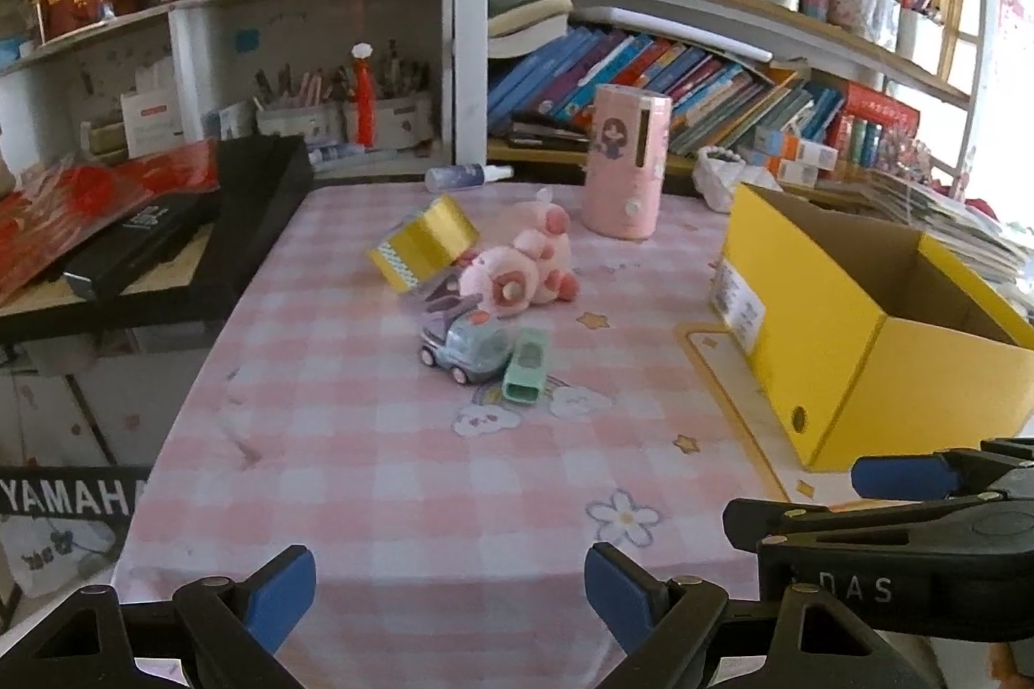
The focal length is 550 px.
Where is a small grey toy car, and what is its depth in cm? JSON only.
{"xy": [464, 341], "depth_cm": 33.9}
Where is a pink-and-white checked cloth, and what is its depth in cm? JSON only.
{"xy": [447, 509], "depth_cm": 27.9}
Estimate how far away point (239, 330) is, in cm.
40.8
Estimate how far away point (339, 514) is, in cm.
27.6
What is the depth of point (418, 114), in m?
0.771
